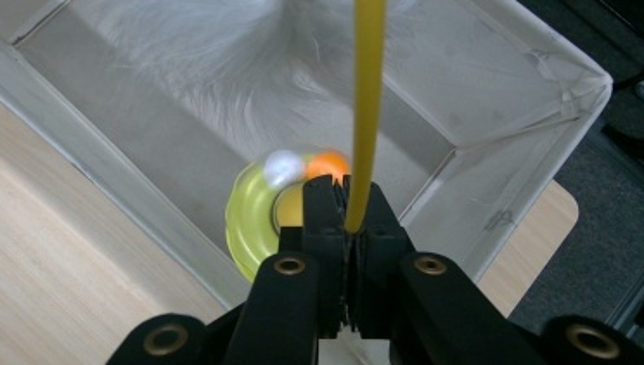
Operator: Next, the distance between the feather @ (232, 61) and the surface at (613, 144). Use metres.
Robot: ~1.254 m
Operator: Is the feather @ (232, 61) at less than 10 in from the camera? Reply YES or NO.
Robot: NO.
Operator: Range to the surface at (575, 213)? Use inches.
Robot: 17.8 in from the camera.
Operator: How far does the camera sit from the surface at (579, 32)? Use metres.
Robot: Looks like 1.229 m.
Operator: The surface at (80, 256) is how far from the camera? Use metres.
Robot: Around 0.380 m.
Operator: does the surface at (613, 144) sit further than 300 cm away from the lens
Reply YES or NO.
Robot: NO.
